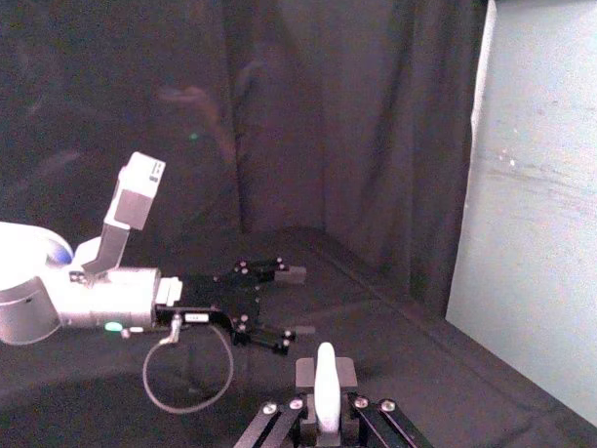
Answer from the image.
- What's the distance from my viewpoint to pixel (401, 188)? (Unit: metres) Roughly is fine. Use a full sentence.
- The camera's distance to pixel (401, 188) comes out to 0.86m.
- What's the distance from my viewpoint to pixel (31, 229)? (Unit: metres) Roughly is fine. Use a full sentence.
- The camera's distance to pixel (31, 229) comes out to 0.37m.
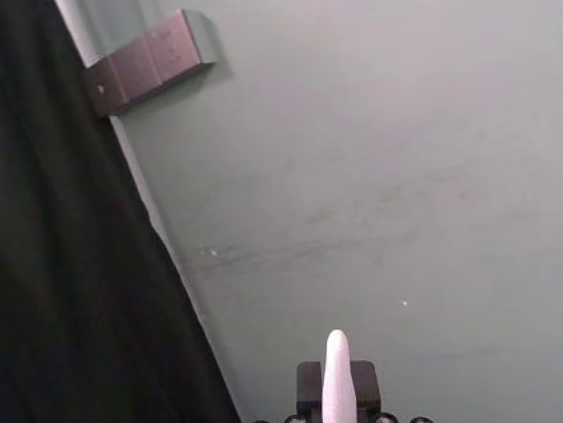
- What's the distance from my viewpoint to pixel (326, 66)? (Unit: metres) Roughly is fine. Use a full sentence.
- The camera's distance to pixel (326, 66) comes out to 0.73m.
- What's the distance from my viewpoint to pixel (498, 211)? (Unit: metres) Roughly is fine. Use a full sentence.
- The camera's distance to pixel (498, 211) comes out to 0.67m.
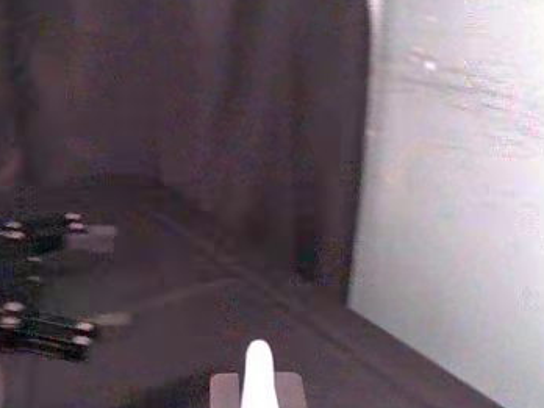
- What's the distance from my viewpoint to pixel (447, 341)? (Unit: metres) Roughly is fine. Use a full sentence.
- The camera's distance to pixel (447, 341) comes out to 0.90m.
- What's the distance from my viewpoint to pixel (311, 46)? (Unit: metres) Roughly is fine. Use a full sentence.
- The camera's distance to pixel (311, 46) comes out to 0.86m.
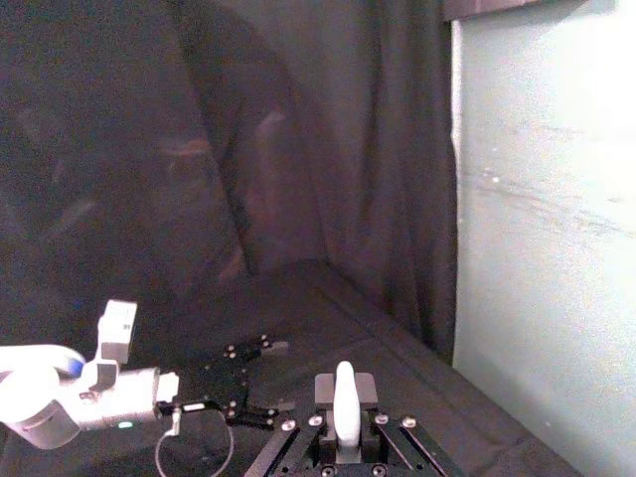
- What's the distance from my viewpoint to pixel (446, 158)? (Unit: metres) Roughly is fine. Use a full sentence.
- The camera's distance to pixel (446, 158) comes out to 0.82m.
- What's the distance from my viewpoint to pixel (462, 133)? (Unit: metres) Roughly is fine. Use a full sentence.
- The camera's distance to pixel (462, 133) comes out to 0.82m.
